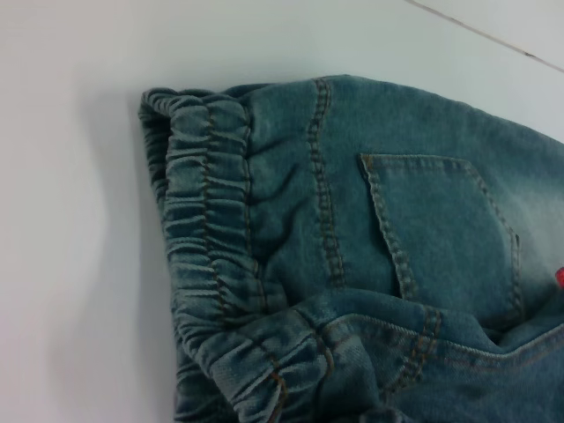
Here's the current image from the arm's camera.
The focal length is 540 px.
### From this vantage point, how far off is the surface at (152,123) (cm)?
23.4

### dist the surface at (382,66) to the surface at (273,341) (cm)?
22.8

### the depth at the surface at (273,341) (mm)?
200

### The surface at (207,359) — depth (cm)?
19.4

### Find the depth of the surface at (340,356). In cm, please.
20.6

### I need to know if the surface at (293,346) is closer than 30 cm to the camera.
Yes

